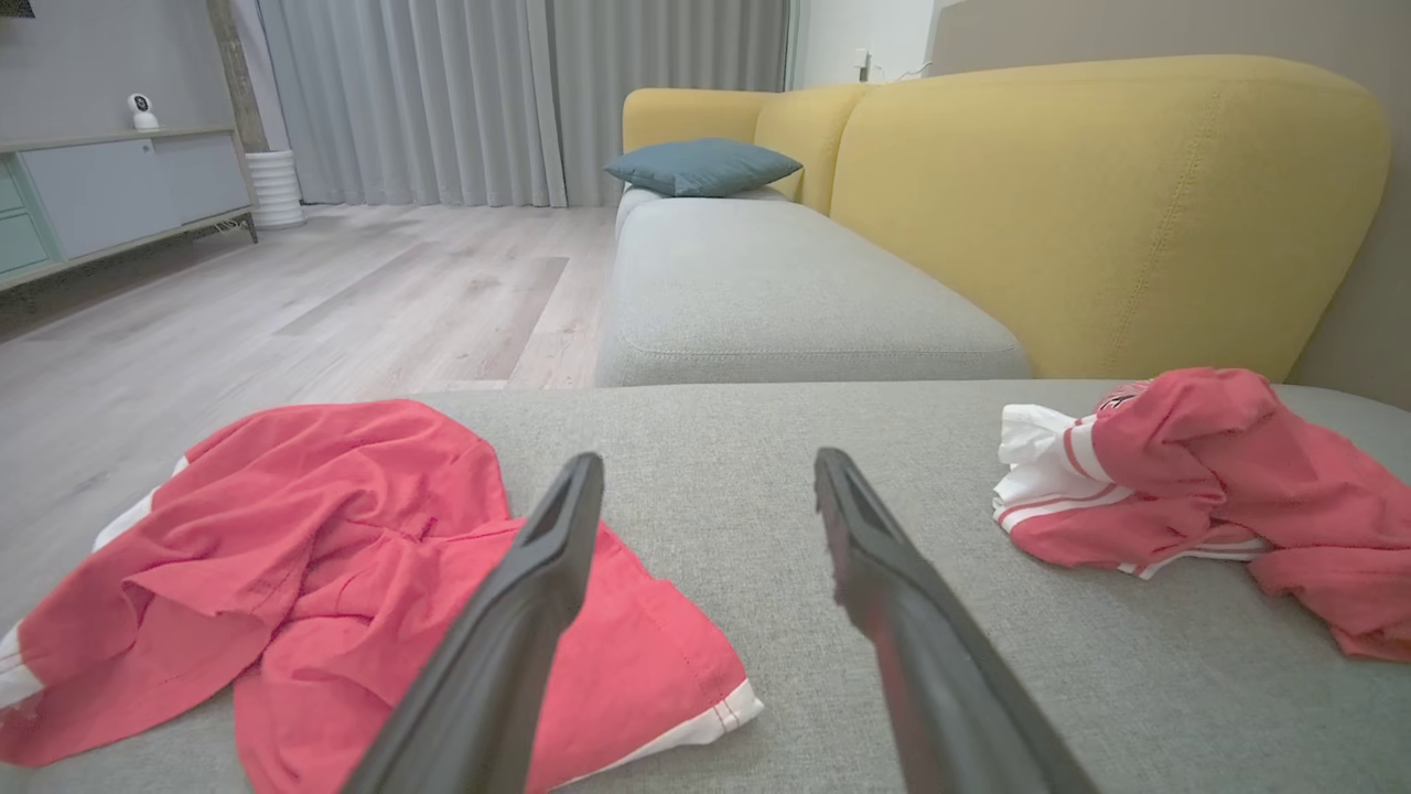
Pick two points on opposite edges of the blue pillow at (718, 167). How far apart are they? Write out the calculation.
Physical span ≈ 64.2 cm
Endpoints: (605, 167), (800, 167)
Span in the image = 800 − 605 = 195 px
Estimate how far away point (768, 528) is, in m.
0.291
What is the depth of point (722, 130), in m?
2.575
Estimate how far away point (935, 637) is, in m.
0.065
